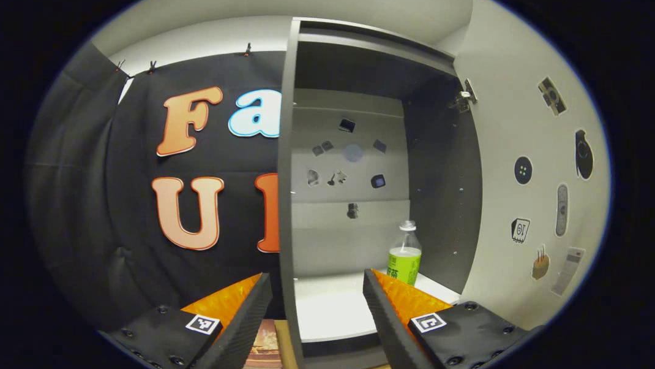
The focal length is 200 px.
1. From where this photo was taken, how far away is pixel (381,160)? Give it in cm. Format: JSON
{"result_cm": 56.2}
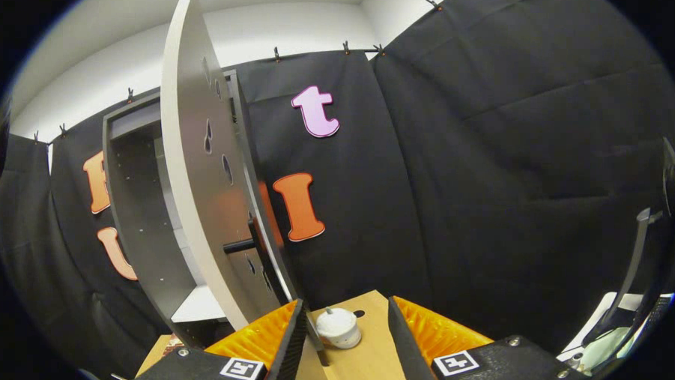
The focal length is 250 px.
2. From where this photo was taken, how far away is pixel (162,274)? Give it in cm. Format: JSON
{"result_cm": 43.3}
